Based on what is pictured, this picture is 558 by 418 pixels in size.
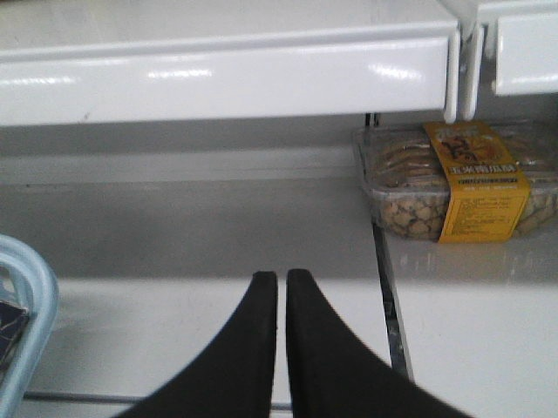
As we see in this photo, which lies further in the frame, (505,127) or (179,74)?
(505,127)

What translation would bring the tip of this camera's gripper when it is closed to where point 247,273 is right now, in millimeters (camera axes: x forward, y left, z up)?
(361, 37, -57)

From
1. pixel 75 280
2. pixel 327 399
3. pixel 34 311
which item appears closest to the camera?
pixel 327 399

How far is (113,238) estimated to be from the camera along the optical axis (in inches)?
21.74

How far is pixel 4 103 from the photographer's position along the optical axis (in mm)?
198

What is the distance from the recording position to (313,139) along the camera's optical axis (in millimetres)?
583

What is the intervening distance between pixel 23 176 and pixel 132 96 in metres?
0.574

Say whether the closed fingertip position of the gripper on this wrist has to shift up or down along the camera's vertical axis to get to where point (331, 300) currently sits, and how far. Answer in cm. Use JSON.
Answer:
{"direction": "down", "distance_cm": 7.7}

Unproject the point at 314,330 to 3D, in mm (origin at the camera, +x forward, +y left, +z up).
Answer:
(85, -7, -26)

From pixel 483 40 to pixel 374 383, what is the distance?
148 millimetres

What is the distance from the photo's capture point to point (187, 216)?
57.4 cm

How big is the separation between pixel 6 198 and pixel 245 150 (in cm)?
37.2

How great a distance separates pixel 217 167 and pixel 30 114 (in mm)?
423

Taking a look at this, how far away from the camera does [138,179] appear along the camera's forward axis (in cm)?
64.7

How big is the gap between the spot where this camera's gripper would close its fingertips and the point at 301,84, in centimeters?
9.9

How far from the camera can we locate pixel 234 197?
0.600 m

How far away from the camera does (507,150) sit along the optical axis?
466 millimetres

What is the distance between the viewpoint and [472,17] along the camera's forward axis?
0.551 ft

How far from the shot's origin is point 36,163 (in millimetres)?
647

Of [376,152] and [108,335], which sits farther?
[376,152]

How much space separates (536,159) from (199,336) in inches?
15.30

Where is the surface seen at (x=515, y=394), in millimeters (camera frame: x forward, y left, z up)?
(348, -187, -159)

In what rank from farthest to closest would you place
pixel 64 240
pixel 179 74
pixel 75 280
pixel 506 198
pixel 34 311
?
pixel 64 240 → pixel 75 280 → pixel 506 198 → pixel 34 311 → pixel 179 74

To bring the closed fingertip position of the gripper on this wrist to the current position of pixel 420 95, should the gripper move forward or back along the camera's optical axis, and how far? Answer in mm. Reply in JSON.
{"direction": "forward", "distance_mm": 57}

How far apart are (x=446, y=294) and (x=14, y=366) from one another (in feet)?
1.209

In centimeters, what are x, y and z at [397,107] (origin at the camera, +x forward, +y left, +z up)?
(18.1, -4.9, 3.7)

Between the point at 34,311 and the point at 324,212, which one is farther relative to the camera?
the point at 324,212
